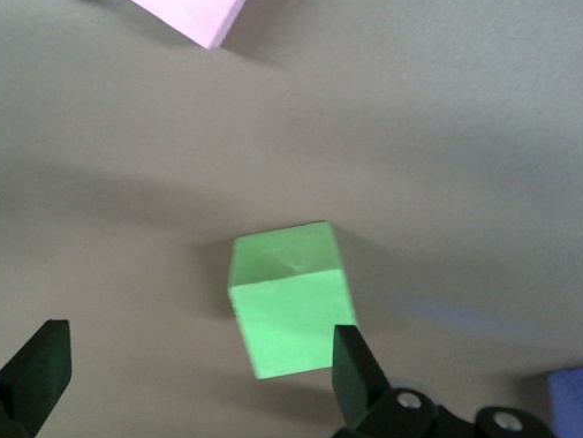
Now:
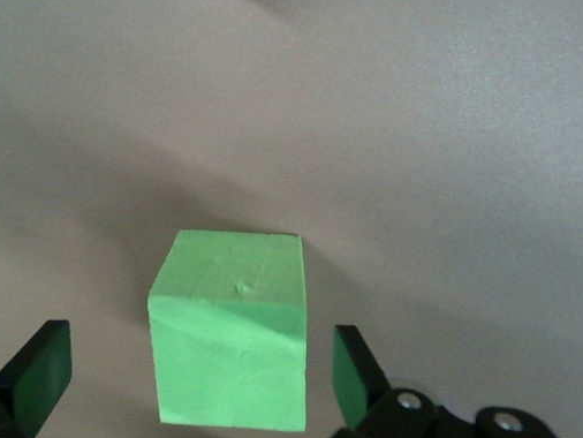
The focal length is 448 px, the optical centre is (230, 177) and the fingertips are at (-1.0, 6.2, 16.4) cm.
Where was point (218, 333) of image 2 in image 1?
[283, 303]
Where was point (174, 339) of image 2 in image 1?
[254, 314]
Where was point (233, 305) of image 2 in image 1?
[289, 280]
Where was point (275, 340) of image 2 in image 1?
[326, 298]
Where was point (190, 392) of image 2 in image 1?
[275, 351]
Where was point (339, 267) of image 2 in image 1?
[364, 236]
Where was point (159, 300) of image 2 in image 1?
[236, 289]
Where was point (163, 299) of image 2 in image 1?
[238, 288]
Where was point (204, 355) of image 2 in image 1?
[278, 321]
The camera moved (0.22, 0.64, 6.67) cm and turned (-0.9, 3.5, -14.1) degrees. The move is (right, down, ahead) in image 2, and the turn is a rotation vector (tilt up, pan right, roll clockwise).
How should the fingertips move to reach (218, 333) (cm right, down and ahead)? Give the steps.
In image 1: (283, 303)
Lens distortion: small
Without the rotation = (283, 303) rotated by (0.9, -3.5, 14.1) degrees = (224, 301)
Shift in y = 301 - 333 = -32 px
Pixels from centre = 301 - 177 = 124 px
Depth = (focal length * move down - pixels from centre * move ahead) / shift = (448 * 0.64 - 124 * 6.67) / (-32) = (286.72 - 827.08) / (-32) = -540.36 / (-32) = 16.9 cm
Right of the camera = (x - centre x) * depth / focal length = (218 - 230) * 16.9 / 448 = -0.5 cm
Down from the camera = (y - centre y) * depth / focal length = (333 - 177) * 16.9 / 448 = 5.9 cm
From the fingertips = (right, down, depth) - fingertips = (-0.5, 5.9, 16.9) - (-1.0, 6.2, 16.4) = (0.5, -0.3, 0.5) cm
Between the fingers? maybe
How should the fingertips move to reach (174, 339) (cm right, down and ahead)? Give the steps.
In image 1: (254, 314)
Lens distortion: small
Without the rotation = (254, 314) rotated by (0.9, -3.5, 14.1) degrees = (194, 305)
Shift in y = 305 - 339 = -34 px
Pixels from centre = 305 - 177 = 128 px
Depth = (focal length * move down - pixels from centre * move ahead) / shift = (448 * 0.64 - 128 * 6.67) / (-34) = (286.72 - 853.76) / (-34) = -567.04 / (-34) = 16.7 cm
Right of the camera = (x - centre x) * depth / focal length = (174 - 230) * 16.7 / 448 = -2.1 cm
Down from the camera = (y - centre y) * depth / focal length = (339 - 177) * 16.7 / 448 = 6.0 cm
From the fingertips = (right, down, depth) - fingertips = (-2.1, 6.0, 16.7) - (-1.0, 6.2, 16.4) = (-1.1, -0.2, 0.3) cm
Between the fingers? yes
